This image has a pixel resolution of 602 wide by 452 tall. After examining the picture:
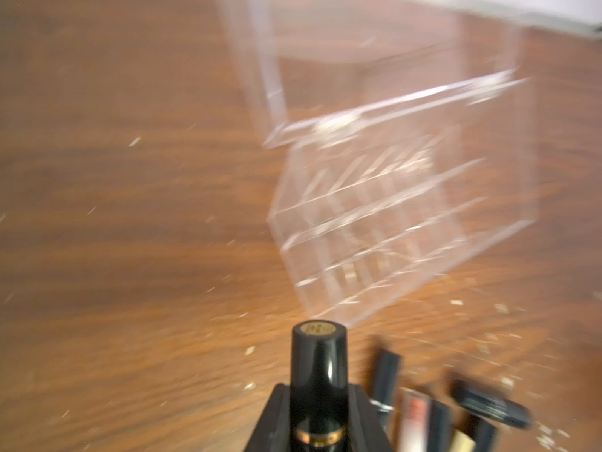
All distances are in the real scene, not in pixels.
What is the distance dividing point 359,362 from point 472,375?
4.67 inches

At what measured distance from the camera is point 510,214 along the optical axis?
281 millimetres

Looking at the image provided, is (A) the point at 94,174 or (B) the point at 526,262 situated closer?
(A) the point at 94,174

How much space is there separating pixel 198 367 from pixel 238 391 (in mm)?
32

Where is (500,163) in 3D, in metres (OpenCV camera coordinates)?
(0.237, -0.068, 0.294)

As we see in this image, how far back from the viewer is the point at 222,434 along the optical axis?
0.554 feet

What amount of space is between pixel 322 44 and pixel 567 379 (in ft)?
1.380

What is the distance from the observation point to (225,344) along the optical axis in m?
0.183

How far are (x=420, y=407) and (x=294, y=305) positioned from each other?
126mm

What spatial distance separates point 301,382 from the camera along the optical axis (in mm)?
75

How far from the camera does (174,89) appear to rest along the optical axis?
0.222 metres

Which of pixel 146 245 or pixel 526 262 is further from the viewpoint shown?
pixel 526 262

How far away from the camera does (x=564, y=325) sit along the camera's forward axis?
0.868 feet

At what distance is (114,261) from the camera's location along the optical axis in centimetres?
18.1

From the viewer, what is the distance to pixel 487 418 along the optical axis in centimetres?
21.4

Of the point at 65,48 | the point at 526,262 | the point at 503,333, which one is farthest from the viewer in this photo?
the point at 526,262

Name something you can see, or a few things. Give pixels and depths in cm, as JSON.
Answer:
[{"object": "black lipstick", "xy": [319, 363], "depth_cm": 7.3}]

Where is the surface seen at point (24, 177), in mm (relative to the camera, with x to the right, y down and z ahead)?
(-182, -30, 183)
